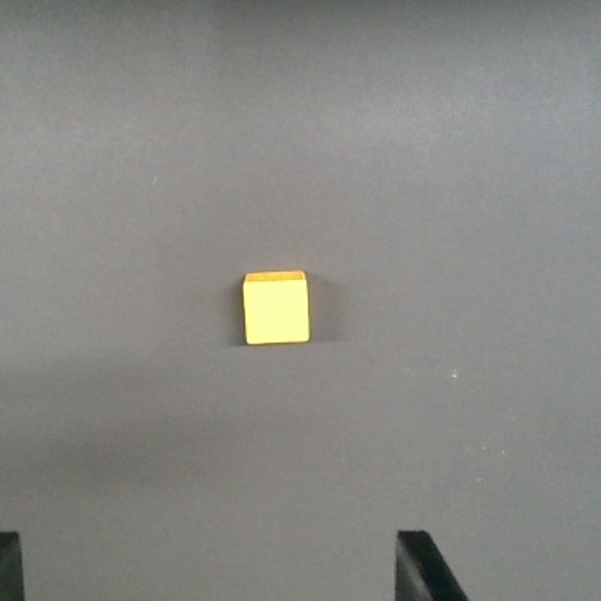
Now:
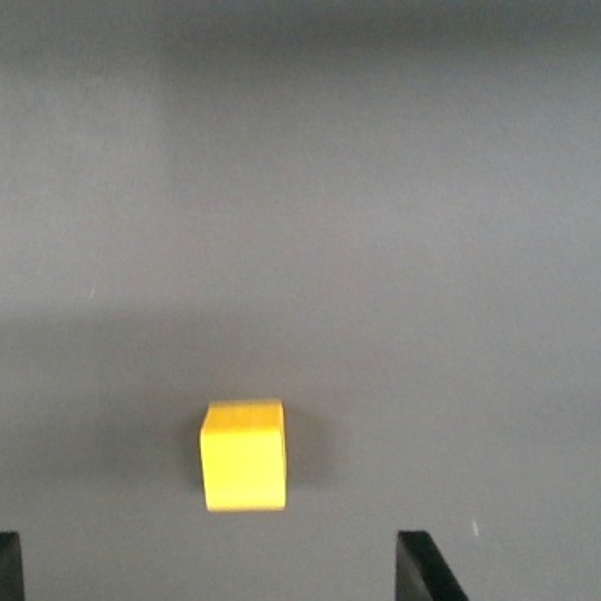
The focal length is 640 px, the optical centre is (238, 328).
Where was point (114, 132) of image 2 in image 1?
[175, 51]
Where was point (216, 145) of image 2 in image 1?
[256, 61]
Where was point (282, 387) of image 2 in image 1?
[306, 261]
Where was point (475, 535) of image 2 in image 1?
[458, 380]
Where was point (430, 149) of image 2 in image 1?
[421, 64]
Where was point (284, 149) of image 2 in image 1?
[308, 64]
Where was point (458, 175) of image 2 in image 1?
[442, 84]
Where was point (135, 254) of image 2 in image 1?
[190, 149]
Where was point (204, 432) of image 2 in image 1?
[248, 282]
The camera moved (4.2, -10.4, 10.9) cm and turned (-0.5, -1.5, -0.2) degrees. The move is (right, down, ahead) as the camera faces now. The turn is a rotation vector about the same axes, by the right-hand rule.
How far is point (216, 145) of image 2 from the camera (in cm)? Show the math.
In image 1: (256, 61)
Lens distortion: small
Without the rotation = (256, 61) rotated by (0.5, 1.5, 0.2) degrees = (274, 54)
Disparity in y = 54 - 145 = -91 px
Pixels from centre = 54 - 328 = -274 px
Depth = (focal length * move down - pixels from centre * move ahead) / disparity = (640 * (-10.4) - (-274) * 10.9) / (-91) = (-6656 - (-2986.6)) / (-91) = -3669.4 / (-91) = 40.3 cm
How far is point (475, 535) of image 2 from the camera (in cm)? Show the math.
In image 1: (458, 380)
Lens distortion: small
Without the rotation = (458, 380) rotated by (0.5, 1.5, 0.2) degrees = (477, 376)
Disparity in y = 376 - 535 = -159 px
Pixels from centre = 376 - 328 = 48 px
Depth = (focal length * move down - pixels from centre * move ahead) / disparity = (640 * (-10.4) - 48 * 10.9) / (-159) = (-6656 - 523.2) / (-159) = -7179.2 / (-159) = 45.2 cm
